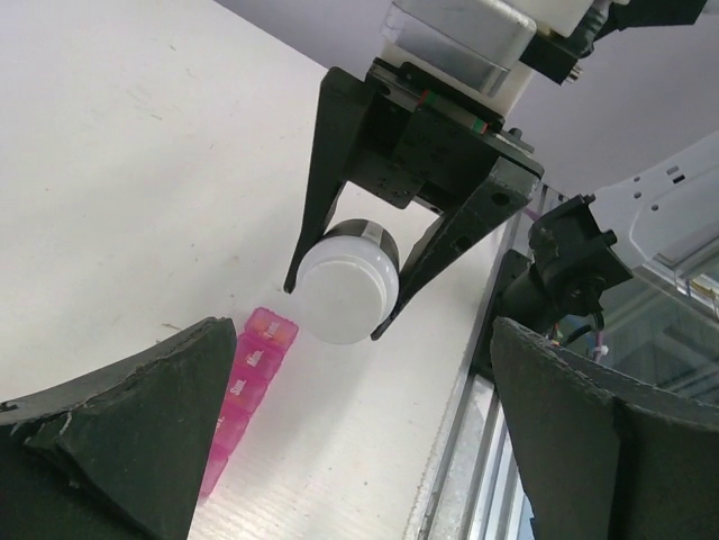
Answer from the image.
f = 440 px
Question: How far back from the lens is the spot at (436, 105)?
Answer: around 7.2 inches

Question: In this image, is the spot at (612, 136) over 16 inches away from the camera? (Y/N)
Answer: Y

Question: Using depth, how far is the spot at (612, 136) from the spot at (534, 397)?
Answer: around 25.5 inches

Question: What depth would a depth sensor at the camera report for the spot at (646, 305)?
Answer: around 25.1 inches

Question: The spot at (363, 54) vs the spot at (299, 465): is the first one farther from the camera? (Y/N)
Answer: Y

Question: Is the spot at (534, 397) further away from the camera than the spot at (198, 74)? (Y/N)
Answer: N

